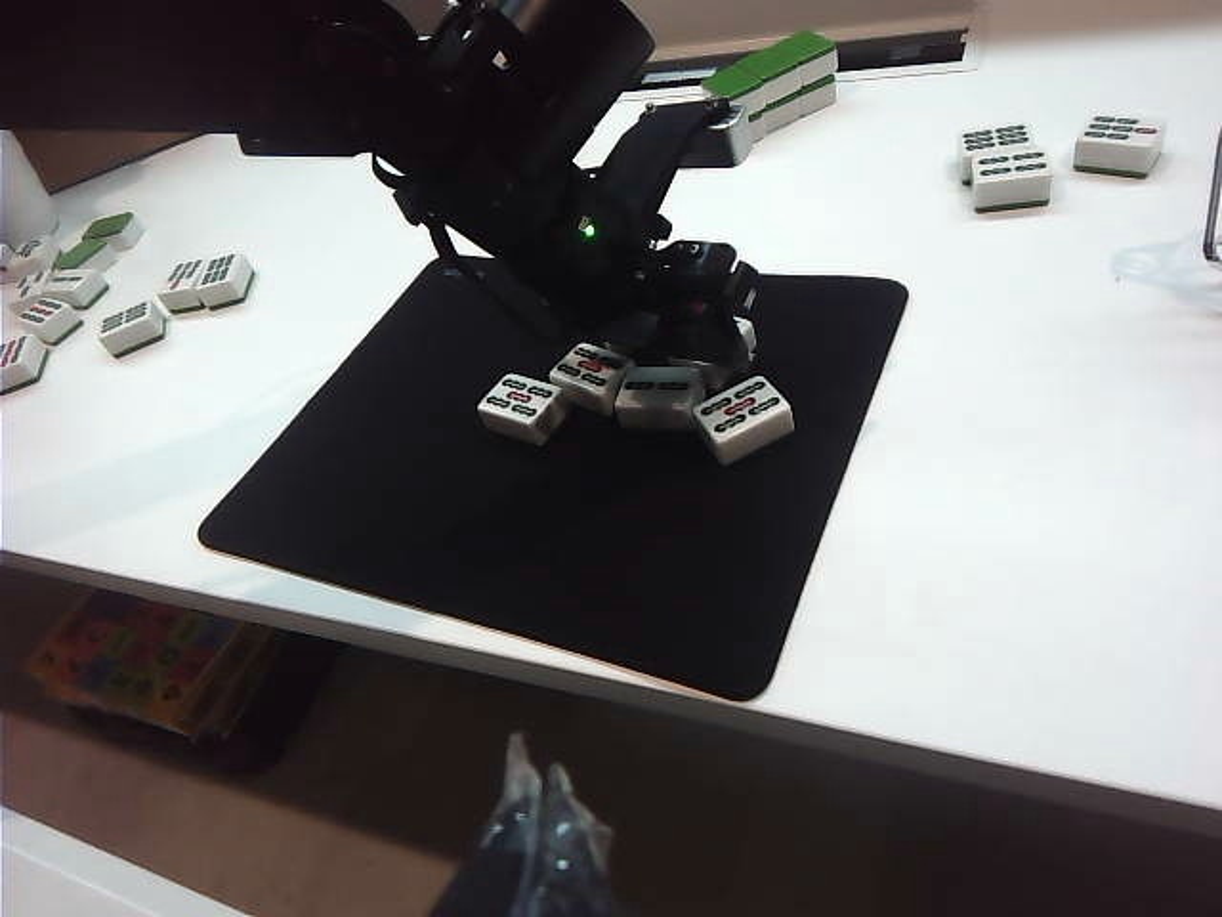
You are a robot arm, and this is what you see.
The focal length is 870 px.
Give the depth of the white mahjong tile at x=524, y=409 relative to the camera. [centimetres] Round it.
50 cm
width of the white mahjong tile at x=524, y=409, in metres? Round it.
0.05 m
